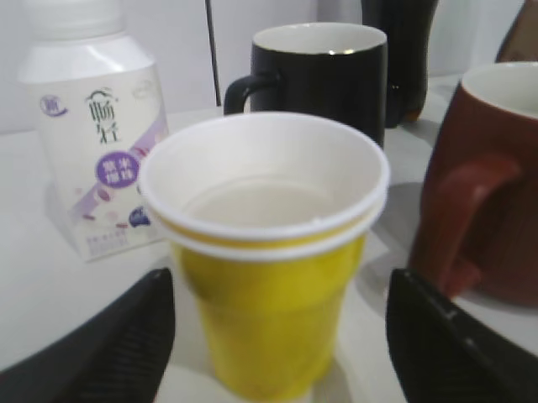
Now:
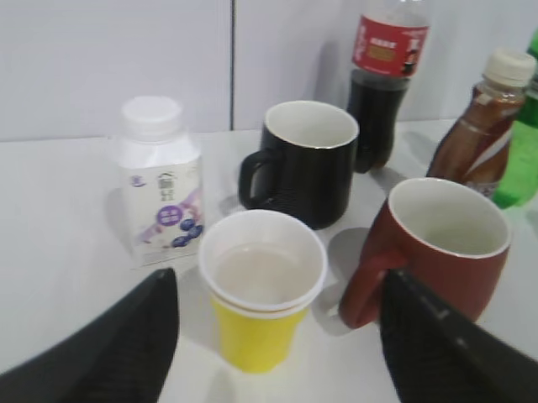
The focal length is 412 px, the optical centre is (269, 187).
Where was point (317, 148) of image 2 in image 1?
[332, 54]
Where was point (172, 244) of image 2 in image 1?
[131, 221]
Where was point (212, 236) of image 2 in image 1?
[167, 148]
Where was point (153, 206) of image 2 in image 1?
[88, 152]
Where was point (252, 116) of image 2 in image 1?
hidden
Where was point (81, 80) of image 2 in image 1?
[19, 51]
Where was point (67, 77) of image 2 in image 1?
[0, 49]
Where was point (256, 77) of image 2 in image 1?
[241, 32]
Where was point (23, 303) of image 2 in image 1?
out of view
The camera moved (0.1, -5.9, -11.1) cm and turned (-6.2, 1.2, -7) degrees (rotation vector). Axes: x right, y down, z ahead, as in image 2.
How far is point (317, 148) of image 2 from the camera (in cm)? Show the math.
In image 1: (332, 54)
Lens distortion: small
Without the rotation = (332, 54) rotated by (6.2, -1.2, 7) degrees = (345, 12)
Disparity in y = 12 - 148 = -136 px
Pixels from centre = 12 - 187 = -175 px
Depth = (focal length × move down - pixels from centre × move ahead) / disparity = (412 × (-5.9) - (-175) × (-11.1)) / (-136) = (-2430.8 - 1942.5) / (-136) = -4373.3 / (-136) = 32.2 cm
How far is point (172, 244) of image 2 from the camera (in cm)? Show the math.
In image 1: (131, 221)
Lens distortion: small
Without the rotation = (131, 221) rotated by (6.2, -1.2, 7) degrees = (121, 159)
Disparity in y = 159 - 244 = -85 px
Pixels from centre = 159 - 187 = -28 px
Depth = (focal length × move down - pixels from centre × move ahead) / disparity = (412 × (-5.9) - (-28) × (-11.1)) / (-85) = (-2430.8 - 310.8) / (-85) = -2741.6 / (-85) = 32.3 cm
